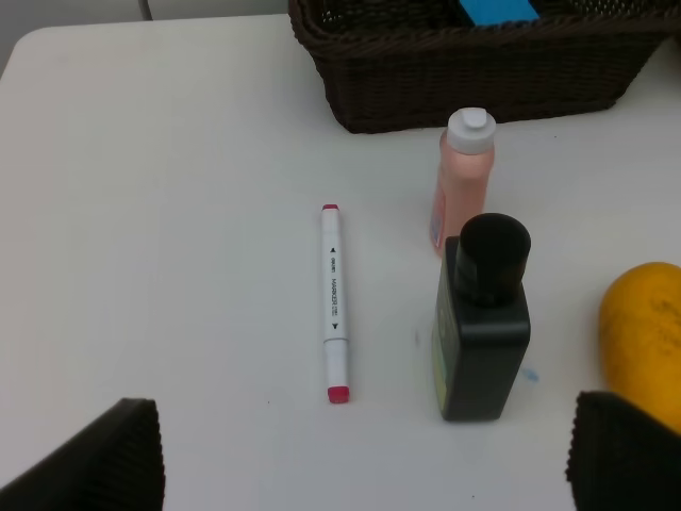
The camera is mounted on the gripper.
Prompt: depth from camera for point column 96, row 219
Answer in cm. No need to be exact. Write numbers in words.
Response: forty-eight centimetres

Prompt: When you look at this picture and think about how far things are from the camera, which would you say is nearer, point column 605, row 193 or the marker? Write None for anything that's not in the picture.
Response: the marker

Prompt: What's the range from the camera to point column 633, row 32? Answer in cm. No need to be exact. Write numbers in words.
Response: forty-five centimetres

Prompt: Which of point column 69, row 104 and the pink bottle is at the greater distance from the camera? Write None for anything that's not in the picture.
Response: point column 69, row 104

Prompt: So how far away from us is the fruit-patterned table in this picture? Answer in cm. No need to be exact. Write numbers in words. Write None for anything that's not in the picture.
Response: None

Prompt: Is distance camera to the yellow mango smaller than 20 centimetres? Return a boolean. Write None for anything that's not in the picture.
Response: false

